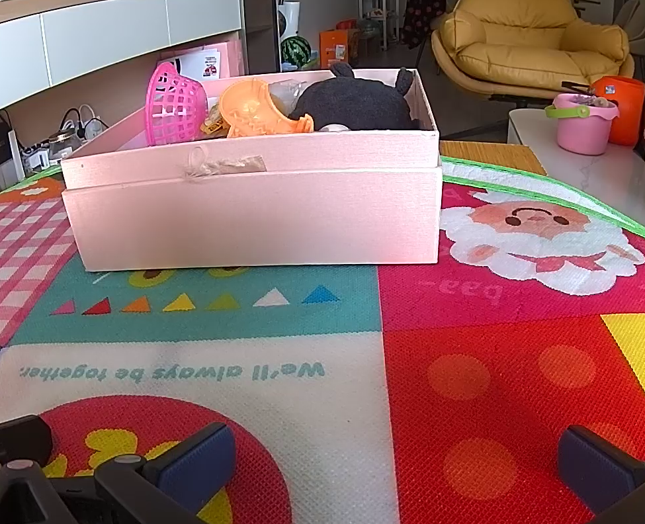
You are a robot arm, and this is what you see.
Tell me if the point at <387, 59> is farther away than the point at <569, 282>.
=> Yep.
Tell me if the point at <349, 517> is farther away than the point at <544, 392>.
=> Nope.
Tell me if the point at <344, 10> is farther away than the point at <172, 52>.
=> Yep.
